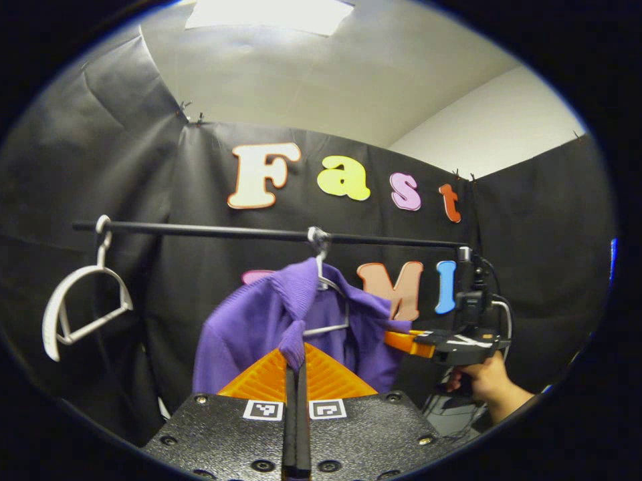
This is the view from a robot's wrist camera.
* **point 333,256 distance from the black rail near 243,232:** 43.8cm
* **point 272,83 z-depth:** 127.3cm
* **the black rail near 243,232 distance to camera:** 30.1cm
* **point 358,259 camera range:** 72.8cm
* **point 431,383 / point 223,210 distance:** 131.7cm
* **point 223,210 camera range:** 66.7cm
